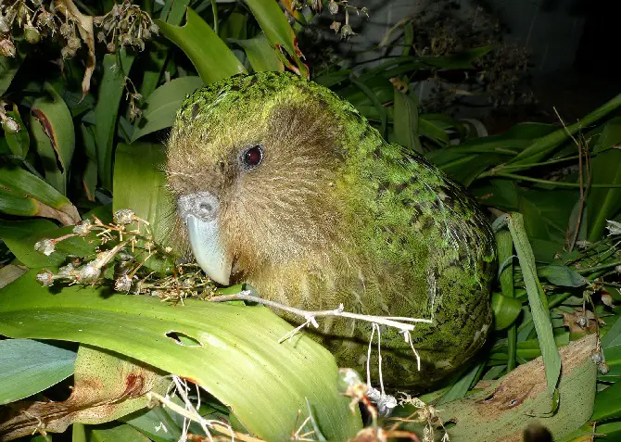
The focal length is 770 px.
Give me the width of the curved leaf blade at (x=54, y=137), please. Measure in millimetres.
about 26 mm
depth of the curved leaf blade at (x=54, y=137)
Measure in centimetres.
about 49.3 cm
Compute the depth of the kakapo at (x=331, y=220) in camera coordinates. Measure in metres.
about 0.412 m
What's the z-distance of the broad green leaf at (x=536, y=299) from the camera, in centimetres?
about 44.5 cm
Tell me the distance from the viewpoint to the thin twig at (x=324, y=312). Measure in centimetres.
about 33.1 cm
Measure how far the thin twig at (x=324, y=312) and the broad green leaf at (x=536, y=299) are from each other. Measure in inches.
about 6.7 in
